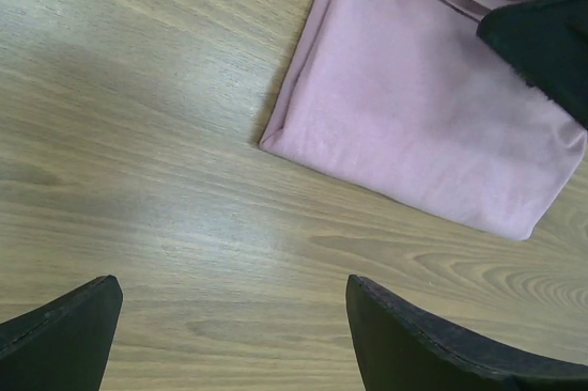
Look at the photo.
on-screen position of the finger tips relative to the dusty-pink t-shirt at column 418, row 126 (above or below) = below
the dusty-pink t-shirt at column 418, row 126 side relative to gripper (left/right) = right
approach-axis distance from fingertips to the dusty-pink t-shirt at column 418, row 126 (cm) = 12.4
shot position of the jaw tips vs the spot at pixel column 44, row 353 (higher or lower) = higher
